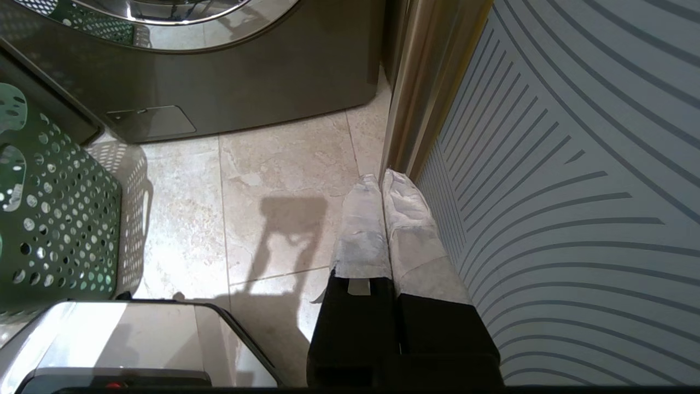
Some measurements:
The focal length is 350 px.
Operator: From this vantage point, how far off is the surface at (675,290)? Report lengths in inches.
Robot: 5.6 inches
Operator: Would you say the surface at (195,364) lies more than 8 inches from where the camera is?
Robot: yep
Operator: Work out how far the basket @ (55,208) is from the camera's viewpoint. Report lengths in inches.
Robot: 24.3 inches
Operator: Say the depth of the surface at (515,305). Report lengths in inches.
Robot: 11.0 inches
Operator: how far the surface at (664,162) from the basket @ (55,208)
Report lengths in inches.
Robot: 31.5 inches
